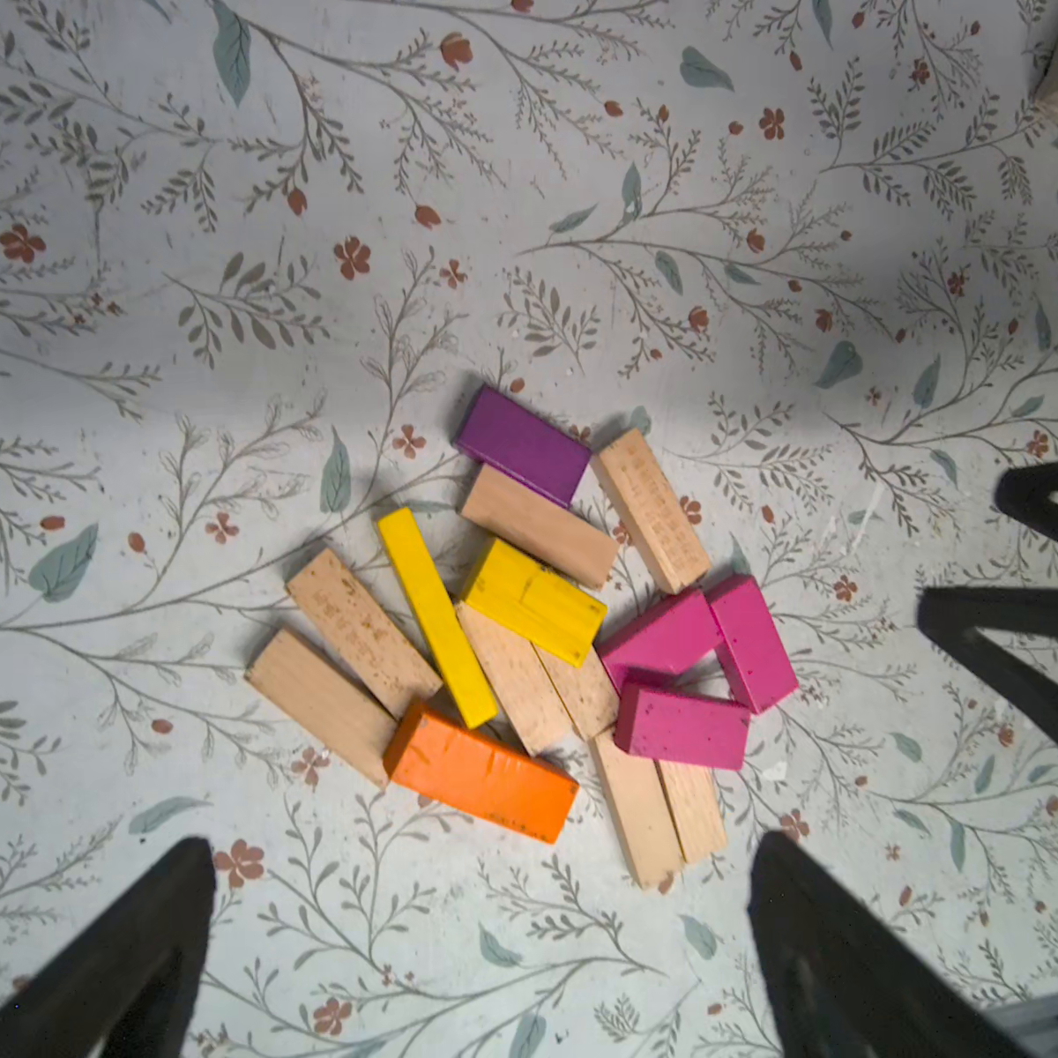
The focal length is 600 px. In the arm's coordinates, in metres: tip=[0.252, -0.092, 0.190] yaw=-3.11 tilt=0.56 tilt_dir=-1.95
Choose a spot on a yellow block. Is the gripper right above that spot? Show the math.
Yellow block: pixel (517, 589)
Where the gripper would land: (385, 667)
Gap right in the picture ≈ 0.053 m
Gap up in the picture ≈ 0.030 m
Picture right, in the arm's axes = (cos(yaw), sin(yaw)) = (cos(-3.11), sin(-3.11)) = (-1.000, -0.032)
Picture up, in the arm's axes = (-sin(yaw), cos(yaw)) = (0.032, -1.000)
Move = gap right · picture right + gap up · picture up = 0.053 · (-1.000, -0.032) + 0.030 · (0.032, -1.000) = (-0.052, -0.032) m
New position = tip + move = (0.252, -0.092) + (-0.052, -0.032) = (0.200, -0.124) m
Distance to move = √((-0.052)² + (-0.032)²) = 0.061 m
Lined up (within 0.02 m)? 0.061 ≥ 0.02, so no
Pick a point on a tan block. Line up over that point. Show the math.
Tan block: pixel (358, 629)
Where the gripper would land: (385, 667)
Gap right in the picture ≈ -0.012 m
Gap up in the picture ≈ 0.015 m
Picture right, in the arm's axes = (cos(yaw), sin(yaw)) = (cos(-3.11), sin(-3.11)) = (-1.000, -0.032)
Picture up, in the arm's axes = (-sin(yaw), cos(yaw)) = (0.032, -1.000)
Move = gap right · picture right + gap up · picture up = -0.012 · (-1.000, -0.032) + 0.015 · (0.032, -1.000) = (0.012, -0.015) m
New position = tip + move = (0.252, -0.092) + (0.012, -0.015) = (0.264, -0.107) m
Distance to move = √(0.012² + (-0.015)²) = 0.019 m
Lined up before the move (within 0.02 m)? 0.019 < 0.02, so yes
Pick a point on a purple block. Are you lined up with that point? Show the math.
Purple block: pixel (505, 438)
Where the gripper would land: (385, 667)
Gap right in the picture ≈ 0.052 m
Gap up in the picture ≈ 0.092 m
Picture right, in the arm's axes = (cos(yaw), sin(yaw)) = (cos(-3.11), sin(-3.11)) = (-1.000, -0.032)
Picture up, in the arm's axes = (-sin(yaw), cos(yaw)) = (0.032, -1.000)
Move = gap right · picture right + gap up · picture up = 0.052 · (-1.000, -0.032) + 0.092 · (0.032, -1.000) = (-0.049, -0.094) m
New position = tip + move = (0.252, -0.092) + (-0.049, -0.094) = (0.203, -0.186) m
Distance to move = √((-0.049)² + (-0.094)²) = 0.106 m
Lined up (within 0.02 m)? 0.106 ≥ 0.02, so no
